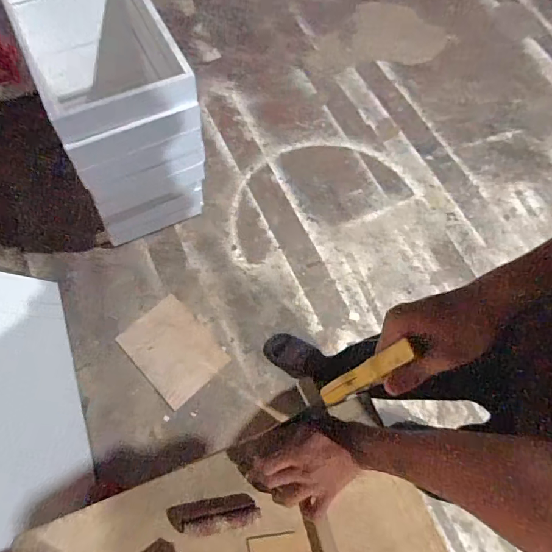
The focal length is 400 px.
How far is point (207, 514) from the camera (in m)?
0.51
